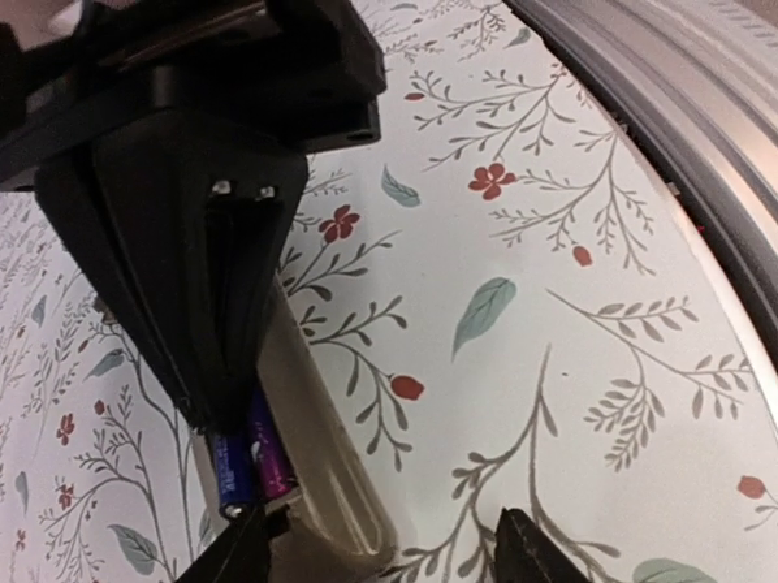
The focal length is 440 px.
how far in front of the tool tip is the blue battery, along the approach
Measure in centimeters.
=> 1.8 cm
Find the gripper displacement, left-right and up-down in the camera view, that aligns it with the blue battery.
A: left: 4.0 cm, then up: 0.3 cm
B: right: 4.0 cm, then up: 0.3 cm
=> A
